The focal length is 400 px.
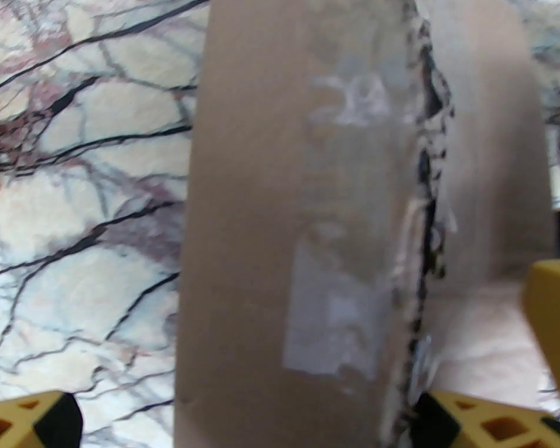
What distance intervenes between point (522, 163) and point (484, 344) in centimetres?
6.3

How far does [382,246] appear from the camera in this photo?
0.084 meters

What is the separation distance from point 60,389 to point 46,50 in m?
0.290

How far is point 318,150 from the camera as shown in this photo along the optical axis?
0.095 m

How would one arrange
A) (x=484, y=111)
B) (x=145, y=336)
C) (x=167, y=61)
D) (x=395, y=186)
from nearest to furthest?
1. (x=395, y=186)
2. (x=484, y=111)
3. (x=145, y=336)
4. (x=167, y=61)

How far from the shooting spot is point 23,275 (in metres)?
0.256

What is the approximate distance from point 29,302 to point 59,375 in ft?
0.204

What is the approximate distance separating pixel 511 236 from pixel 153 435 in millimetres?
271

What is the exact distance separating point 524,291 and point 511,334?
2.3cm

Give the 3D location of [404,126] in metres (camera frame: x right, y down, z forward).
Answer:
(0.028, -0.022, 0.083)

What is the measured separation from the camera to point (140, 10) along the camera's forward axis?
285mm

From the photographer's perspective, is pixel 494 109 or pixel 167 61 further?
pixel 167 61

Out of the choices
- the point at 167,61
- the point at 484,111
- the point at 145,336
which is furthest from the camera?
the point at 167,61

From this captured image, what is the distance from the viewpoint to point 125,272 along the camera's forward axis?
0.264 meters

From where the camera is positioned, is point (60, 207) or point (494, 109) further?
point (60, 207)

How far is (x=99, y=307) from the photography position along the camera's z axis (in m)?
0.260

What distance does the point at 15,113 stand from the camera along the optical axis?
0.267 meters

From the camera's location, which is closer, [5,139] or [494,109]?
[494,109]

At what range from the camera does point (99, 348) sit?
0.257m

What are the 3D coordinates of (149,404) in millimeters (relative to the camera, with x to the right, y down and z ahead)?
(-94, 135, 255)

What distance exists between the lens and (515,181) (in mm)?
114

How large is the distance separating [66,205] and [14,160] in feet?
0.226

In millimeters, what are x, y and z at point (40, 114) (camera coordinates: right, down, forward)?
(-196, -92, 269)
